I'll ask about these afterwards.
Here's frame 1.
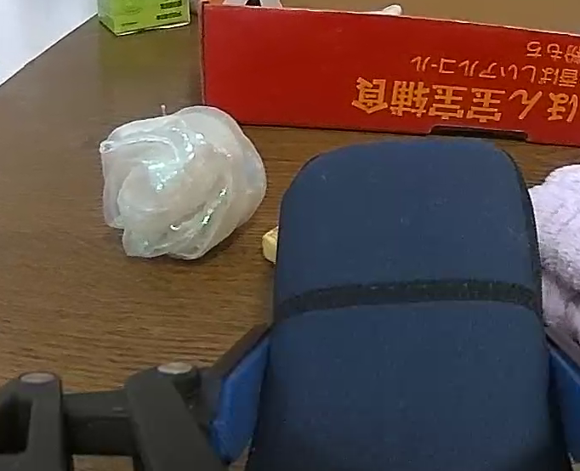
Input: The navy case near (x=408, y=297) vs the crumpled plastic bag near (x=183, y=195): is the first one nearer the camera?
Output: yes
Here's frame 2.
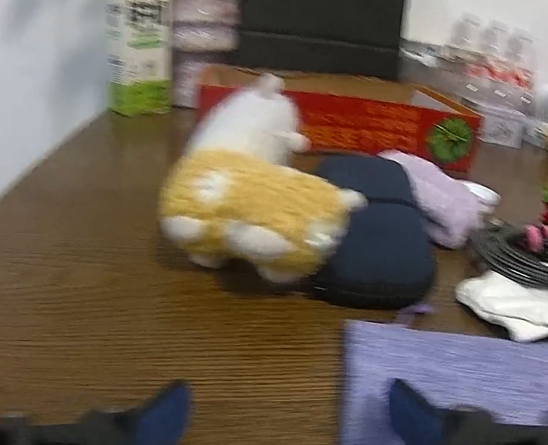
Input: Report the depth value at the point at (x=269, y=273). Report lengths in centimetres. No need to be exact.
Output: 22 centimeters
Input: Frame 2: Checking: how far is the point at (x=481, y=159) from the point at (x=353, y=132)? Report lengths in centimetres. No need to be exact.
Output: 23 centimeters
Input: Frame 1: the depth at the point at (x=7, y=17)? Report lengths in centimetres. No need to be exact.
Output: 70 centimeters
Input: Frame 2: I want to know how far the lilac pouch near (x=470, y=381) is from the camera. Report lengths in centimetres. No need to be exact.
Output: 18 centimeters
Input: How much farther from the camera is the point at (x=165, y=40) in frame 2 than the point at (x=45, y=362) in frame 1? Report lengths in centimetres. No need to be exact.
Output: 40 centimeters
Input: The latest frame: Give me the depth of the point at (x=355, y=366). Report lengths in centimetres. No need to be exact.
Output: 18 centimeters
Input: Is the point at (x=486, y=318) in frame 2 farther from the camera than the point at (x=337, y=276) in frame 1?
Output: yes
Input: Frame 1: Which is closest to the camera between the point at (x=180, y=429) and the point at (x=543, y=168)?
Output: the point at (x=180, y=429)
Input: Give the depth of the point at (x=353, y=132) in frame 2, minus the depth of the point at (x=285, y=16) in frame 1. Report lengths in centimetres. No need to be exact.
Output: 15 centimeters
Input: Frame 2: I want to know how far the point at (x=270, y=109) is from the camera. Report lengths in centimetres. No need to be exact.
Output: 26 centimeters
